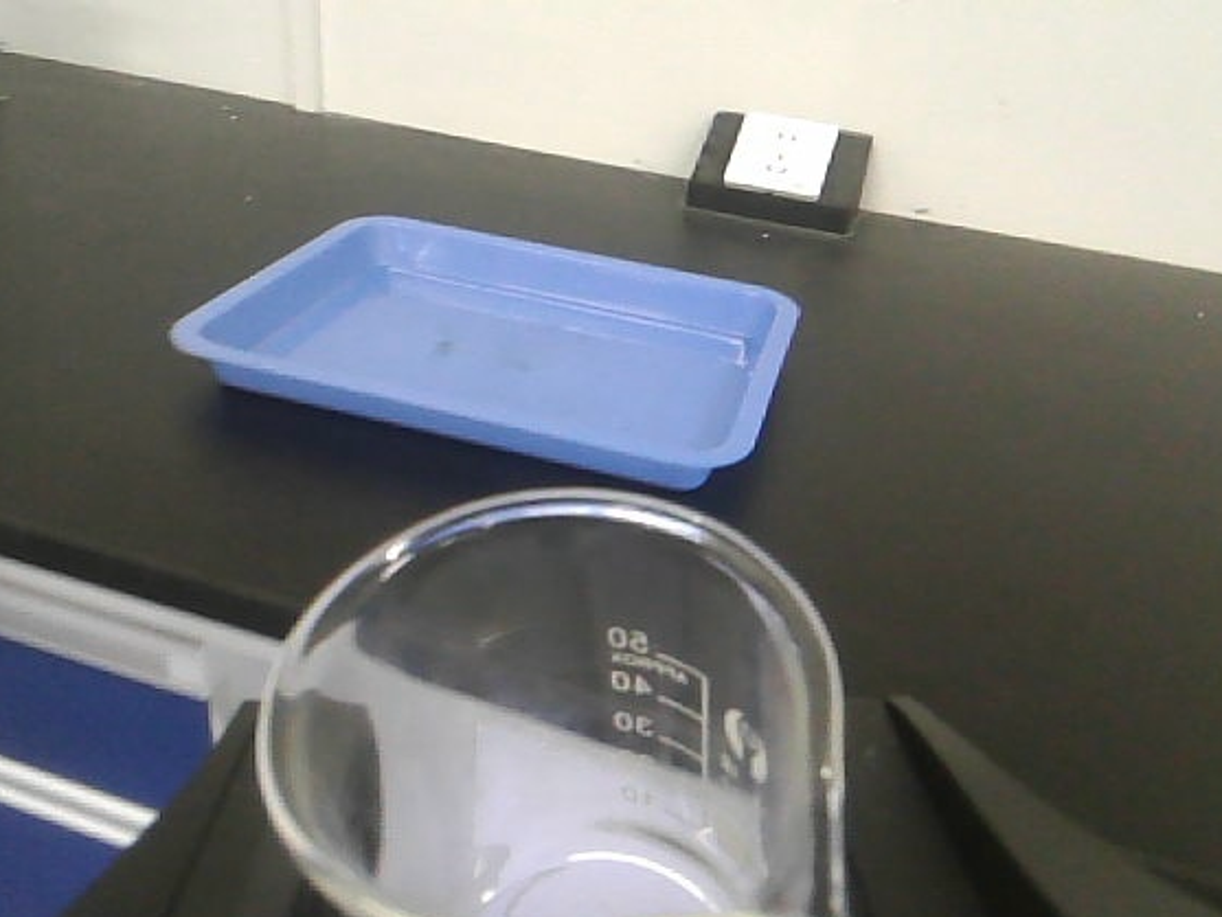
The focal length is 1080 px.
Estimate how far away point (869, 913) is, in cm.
8.7
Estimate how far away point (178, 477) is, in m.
0.53
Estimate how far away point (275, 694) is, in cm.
10.8
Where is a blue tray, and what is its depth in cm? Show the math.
Location: (584, 360)
Edges: (250, 278), (769, 400)
Size in the image = sqrt((769 - 250)^2 + (400 - 278)^2) = 533 px
Real size ≈ 32.7 cm
Distance from the camera = focal length * real size / size in the image = 1080 * 32.7 / 533 = 66.3 cm
